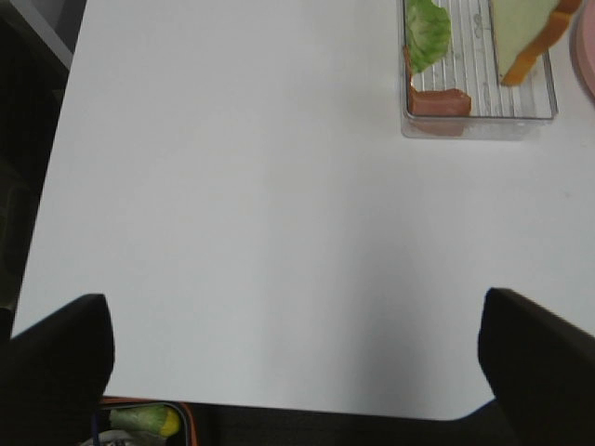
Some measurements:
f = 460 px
Query: Compare the depth of the spot at pixel x=174, y=412 and the spot at pixel x=284, y=267. Which is farther?
Result: The spot at pixel x=174, y=412
Query: depth of the spot at pixel x=291, y=173
[m]
Result: 0.445 meters
Query: The spot at pixel x=302, y=232 closer than the spot at pixel x=94, y=333? Write 1 for yes and 0 for no.
Result: 0
Query: Could you check which is nearer to the camera, the spot at pixel x=43, y=334 or the spot at pixel x=410, y=250?
Result: The spot at pixel x=43, y=334
Query: How far off is the spot at pixel x=284, y=267 from the spot at pixel x=43, y=334, in m?
Result: 0.328 meters
Query: What is the Euclidean distance between the spot at pixel x=410, y=250 and the spot at pixel x=94, y=333, in m?
Result: 0.345 meters
